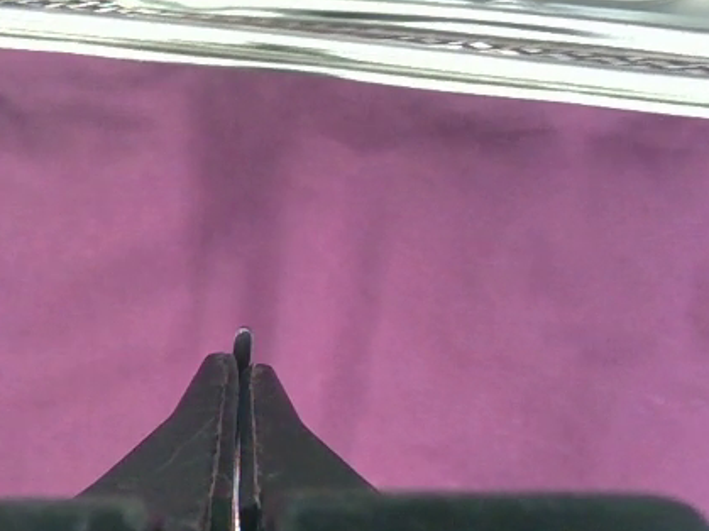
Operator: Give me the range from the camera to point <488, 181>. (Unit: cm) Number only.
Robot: 20
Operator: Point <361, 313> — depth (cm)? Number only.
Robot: 21
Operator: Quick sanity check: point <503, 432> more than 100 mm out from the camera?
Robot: Yes.
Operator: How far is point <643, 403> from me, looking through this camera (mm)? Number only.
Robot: 228
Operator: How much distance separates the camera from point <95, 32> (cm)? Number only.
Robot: 12
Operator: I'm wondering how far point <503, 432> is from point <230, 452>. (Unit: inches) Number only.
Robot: 6
